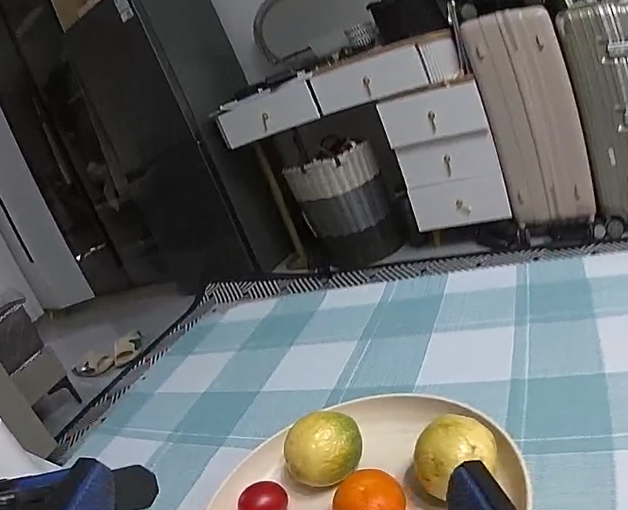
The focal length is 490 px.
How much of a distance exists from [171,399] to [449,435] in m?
0.39

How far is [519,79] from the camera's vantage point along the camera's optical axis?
162.0 cm

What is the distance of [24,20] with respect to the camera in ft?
7.81

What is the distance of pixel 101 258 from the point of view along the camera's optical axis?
9.968ft

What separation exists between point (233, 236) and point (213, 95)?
2.346ft

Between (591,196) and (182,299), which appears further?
(182,299)

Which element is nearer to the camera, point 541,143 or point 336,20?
point 541,143

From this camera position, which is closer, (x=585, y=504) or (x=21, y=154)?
(x=585, y=504)

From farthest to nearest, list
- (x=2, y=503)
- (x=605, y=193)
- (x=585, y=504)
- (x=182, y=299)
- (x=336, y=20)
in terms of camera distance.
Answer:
(x=182, y=299), (x=336, y=20), (x=605, y=193), (x=585, y=504), (x=2, y=503)

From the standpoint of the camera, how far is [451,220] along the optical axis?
200.8cm

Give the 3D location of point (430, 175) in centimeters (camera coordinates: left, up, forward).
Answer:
(-48.4, 34.1, 197.1)

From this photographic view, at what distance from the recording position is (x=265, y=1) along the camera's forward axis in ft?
7.47

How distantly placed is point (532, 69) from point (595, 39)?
284mm

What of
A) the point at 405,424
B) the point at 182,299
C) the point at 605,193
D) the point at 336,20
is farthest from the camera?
the point at 182,299

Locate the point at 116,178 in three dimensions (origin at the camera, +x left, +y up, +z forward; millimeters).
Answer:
(1100, 465, 2567)

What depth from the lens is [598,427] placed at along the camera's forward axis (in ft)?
0.96

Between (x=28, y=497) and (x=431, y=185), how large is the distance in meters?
1.99

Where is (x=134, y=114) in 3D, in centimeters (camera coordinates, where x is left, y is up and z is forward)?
(88.6, 74.6, 227.6)

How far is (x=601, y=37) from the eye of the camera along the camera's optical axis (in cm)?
138.6

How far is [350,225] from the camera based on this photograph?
211.9 cm

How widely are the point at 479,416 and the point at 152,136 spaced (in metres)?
2.29

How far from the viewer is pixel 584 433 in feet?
0.97

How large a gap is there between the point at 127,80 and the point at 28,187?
4.529 ft
